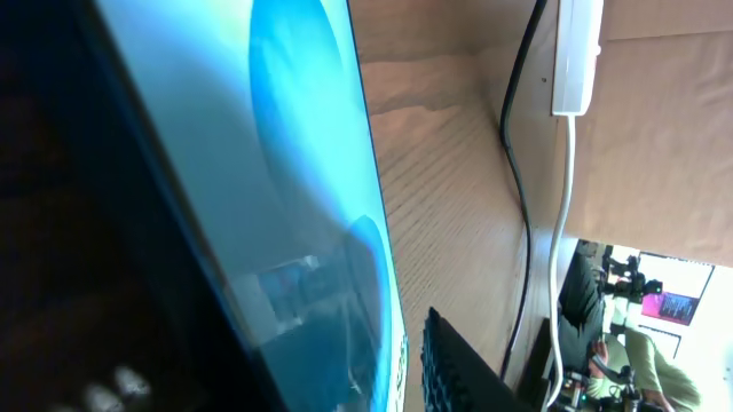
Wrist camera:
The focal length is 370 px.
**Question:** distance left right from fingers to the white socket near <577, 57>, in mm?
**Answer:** 167 right

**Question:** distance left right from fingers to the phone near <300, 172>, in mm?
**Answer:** 13 left

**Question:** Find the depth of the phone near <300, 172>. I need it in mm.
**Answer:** 72

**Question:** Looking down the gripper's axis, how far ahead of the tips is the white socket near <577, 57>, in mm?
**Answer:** 249

